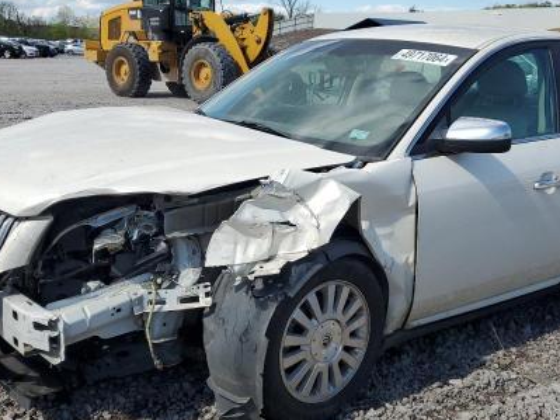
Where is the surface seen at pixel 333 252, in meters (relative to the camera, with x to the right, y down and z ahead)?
(0.22, 0.17, 3.10)

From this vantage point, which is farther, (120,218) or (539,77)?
(539,77)

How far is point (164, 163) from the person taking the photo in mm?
3169

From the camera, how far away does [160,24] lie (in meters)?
17.6

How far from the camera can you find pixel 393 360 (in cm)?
389

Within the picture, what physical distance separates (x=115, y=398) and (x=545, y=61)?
9.46 feet

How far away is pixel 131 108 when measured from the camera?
4.42 meters

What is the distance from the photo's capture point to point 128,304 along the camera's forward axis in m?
3.02

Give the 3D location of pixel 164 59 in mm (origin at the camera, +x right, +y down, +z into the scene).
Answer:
(-2664, -3489, 17821)

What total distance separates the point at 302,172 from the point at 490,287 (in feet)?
4.52

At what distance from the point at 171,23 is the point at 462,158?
1503 cm

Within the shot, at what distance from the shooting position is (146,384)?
357cm

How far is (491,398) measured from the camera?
3559 millimetres

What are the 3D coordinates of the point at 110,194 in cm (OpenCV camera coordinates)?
(-64, -6, 291)

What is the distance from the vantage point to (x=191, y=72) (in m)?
16.5

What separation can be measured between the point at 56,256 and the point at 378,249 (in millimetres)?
1360

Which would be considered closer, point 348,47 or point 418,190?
point 418,190

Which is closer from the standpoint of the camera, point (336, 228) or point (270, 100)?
point (336, 228)

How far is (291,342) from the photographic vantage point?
3.08 m

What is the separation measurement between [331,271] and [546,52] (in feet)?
6.66

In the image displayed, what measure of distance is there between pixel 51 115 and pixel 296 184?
1.94 metres
